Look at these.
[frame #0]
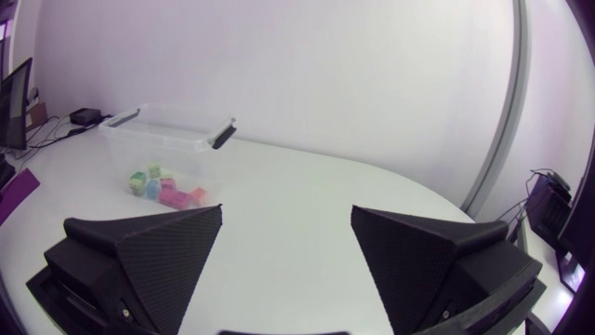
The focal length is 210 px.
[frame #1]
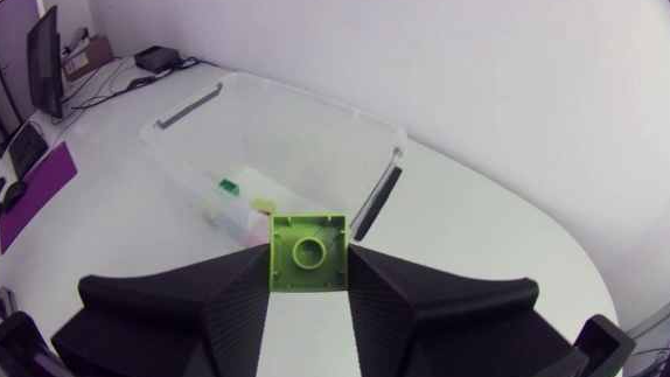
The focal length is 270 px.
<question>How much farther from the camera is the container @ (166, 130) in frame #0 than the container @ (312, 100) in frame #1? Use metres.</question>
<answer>0.152</answer>
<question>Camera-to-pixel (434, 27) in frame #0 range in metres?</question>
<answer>0.464</answer>
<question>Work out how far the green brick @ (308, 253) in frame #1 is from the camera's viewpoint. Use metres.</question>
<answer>0.104</answer>
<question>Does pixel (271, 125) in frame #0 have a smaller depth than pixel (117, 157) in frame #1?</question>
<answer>no</answer>
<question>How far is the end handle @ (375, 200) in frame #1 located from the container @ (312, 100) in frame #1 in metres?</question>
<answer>0.167</answer>
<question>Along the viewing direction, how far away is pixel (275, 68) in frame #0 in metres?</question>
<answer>0.621</answer>
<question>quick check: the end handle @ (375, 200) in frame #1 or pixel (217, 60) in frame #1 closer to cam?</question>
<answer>end handle @ (375, 200) in frame #1</answer>
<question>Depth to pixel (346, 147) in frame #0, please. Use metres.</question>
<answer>0.714</answer>
